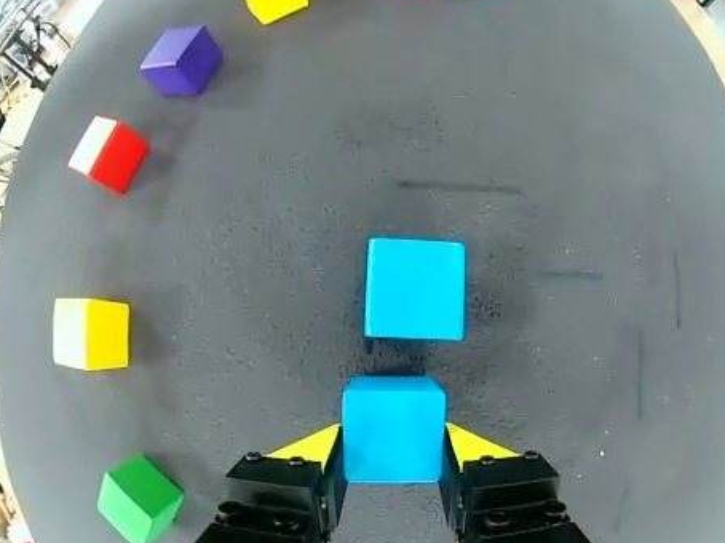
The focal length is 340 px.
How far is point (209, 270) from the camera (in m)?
0.13
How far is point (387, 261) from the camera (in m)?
0.10
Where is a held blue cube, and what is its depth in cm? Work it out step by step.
Pixel: (392, 432)
Opposite edges: (341, 429), (445, 431)
Size in pixels = √((445 − 341)² + (431 − 429)²) = 104 px
Actual size ≈ 2.9 cm
Depth = focal length × actual size / size in pixels = 340 × 2.9 / 104 = 9.5 cm
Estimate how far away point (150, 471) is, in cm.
11.1
